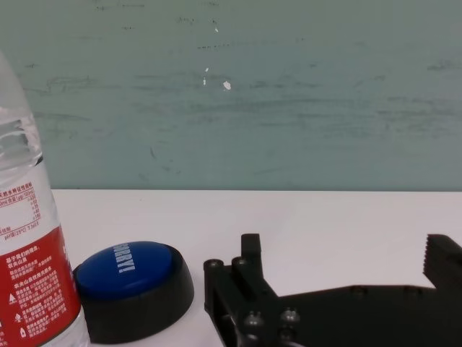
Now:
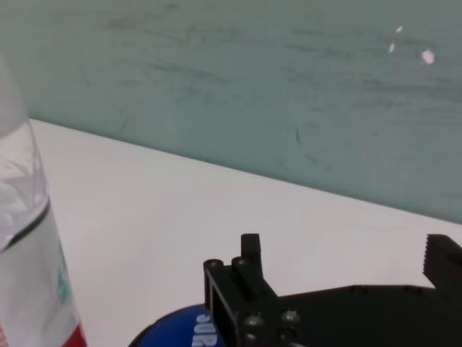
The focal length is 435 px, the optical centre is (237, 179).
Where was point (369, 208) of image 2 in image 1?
[211, 193]
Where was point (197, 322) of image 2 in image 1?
[112, 248]
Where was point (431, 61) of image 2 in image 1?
[229, 87]
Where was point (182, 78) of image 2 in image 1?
[47, 122]
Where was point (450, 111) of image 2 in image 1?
[246, 118]
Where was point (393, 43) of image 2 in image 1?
[204, 79]
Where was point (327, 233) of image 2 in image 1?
[185, 211]
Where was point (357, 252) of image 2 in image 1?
[207, 216]
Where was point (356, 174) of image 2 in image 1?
[198, 172]
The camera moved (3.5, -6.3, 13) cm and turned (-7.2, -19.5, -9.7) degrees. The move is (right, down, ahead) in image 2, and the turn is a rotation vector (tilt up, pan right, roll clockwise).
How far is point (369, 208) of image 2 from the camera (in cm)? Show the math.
Match in image 1: (211, 193)
Lens distortion: small
Without the rotation = (211, 193) rotated by (7.2, 19.5, 9.7) degrees = (365, 146)
Disparity in y = 146 − 208 = -62 px
Pixels from centre = 146 − 179 = -33 px
Depth = (focal length × move down − pixels from centre × move ahead) ÷ disparity = (435 × (-6.3) − (-33) × 13) ÷ (-62) = (-2740.5 − (-429)) ÷ (-62) = -2311.5 ÷ (-62) = 37.3 cm
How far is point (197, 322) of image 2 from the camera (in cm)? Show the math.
Match in image 1: (112, 248)
Lens distortion: small
Without the rotation = (112, 248) rotated by (7.2, 19.5, 9.7) degrees = (259, 182)
Disparity in y = 182 − 322 = -140 px
Pixels from centre = 182 − 179 = 3 px
Depth = (focal length × move down − pixels from centre × move ahead) ÷ disparity = (435 × (-6.3) − 3 × 13) ÷ (-140) = (-2740.5 − 39) ÷ (-140) = -2779.5 ÷ (-140) = 19.9 cm
